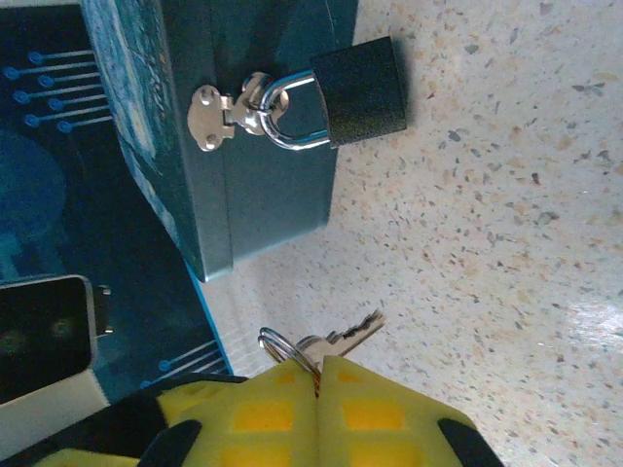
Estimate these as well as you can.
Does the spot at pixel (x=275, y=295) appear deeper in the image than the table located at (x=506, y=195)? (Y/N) Y
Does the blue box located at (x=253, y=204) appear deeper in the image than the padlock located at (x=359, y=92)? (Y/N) Y
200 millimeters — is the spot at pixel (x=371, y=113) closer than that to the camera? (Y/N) Y
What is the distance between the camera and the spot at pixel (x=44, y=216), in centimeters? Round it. 59 centimeters
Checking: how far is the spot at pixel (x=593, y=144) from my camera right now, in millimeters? 94 millimeters
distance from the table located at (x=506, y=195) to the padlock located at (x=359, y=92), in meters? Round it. 0.06 meters
